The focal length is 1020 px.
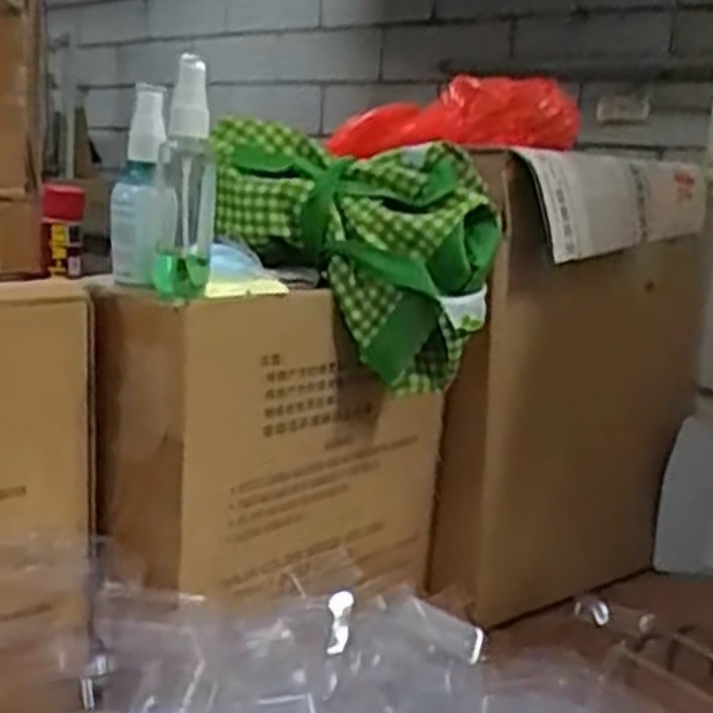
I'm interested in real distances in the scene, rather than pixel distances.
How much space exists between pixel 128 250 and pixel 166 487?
151 millimetres

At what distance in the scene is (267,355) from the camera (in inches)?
25.14

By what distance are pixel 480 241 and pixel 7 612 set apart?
0.377m

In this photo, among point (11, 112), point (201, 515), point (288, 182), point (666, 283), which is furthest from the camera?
point (666, 283)

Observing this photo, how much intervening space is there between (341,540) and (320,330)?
16.1cm

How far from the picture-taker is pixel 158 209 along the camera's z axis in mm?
639

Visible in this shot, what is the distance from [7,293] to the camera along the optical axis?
586 mm

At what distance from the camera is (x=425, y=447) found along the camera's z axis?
807 mm

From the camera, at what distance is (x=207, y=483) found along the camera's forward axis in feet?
2.044

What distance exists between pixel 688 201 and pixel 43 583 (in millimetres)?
661

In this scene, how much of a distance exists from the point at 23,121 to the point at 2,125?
0.018 meters

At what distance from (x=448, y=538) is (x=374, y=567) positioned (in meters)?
0.094

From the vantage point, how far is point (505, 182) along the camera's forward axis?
77.1 cm

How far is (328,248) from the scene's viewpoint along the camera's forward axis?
2.257 ft

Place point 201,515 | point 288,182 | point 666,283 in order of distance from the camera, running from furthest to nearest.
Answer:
point 666,283
point 288,182
point 201,515

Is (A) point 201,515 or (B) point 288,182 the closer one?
(A) point 201,515

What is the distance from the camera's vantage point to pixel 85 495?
63.4cm

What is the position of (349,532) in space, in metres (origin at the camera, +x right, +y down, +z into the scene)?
(-0.005, 0.128, 0.738)

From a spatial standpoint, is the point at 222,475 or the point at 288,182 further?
the point at 288,182

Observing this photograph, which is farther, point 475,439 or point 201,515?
point 475,439

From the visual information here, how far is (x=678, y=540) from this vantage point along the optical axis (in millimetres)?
1004

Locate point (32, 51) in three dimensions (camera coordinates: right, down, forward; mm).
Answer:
(-247, -232, 778)

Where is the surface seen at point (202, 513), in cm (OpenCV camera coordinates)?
(-9.5, 9.7, 62.3)
